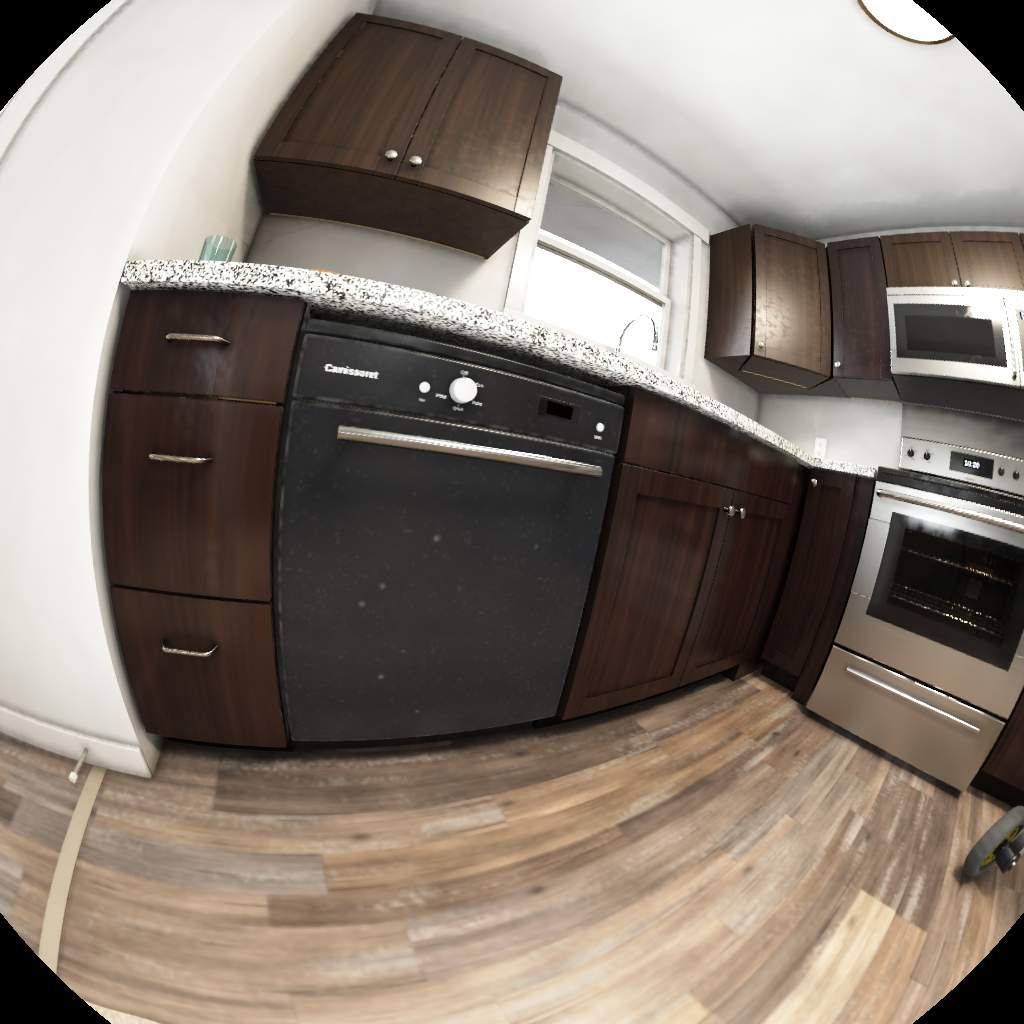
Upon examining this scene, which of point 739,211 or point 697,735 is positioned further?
point 739,211

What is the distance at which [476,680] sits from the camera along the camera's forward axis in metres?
0.727

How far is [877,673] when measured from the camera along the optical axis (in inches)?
31.45

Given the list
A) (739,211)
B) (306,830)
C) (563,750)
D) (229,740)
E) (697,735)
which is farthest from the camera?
(739,211)

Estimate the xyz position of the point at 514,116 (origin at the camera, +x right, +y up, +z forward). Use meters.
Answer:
(0.007, 1.179, 0.741)

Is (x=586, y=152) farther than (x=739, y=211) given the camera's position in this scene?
No

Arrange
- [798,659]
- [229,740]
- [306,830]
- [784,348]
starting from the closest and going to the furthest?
1. [306,830]
2. [229,740]
3. [798,659]
4. [784,348]

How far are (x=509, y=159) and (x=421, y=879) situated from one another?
164.1 cm

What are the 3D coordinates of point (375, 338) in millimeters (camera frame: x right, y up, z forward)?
(-205, 261, 525)

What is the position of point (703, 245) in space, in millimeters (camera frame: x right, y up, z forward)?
(996, 1386, 1537)

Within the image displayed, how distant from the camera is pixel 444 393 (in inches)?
23.03

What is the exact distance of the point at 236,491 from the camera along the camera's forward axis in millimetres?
466

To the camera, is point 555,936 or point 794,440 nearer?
point 555,936

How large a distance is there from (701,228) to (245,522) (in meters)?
2.252

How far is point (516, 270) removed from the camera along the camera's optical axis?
1167 millimetres

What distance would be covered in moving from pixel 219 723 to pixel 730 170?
2.746 metres

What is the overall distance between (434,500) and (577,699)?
23.07 inches

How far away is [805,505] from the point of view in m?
1.187

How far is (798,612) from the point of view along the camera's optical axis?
117.1 cm

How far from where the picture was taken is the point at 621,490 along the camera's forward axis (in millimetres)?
765

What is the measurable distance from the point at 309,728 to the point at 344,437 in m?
0.542

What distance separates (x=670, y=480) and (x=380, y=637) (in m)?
0.677

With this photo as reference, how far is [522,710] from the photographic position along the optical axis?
0.799 m
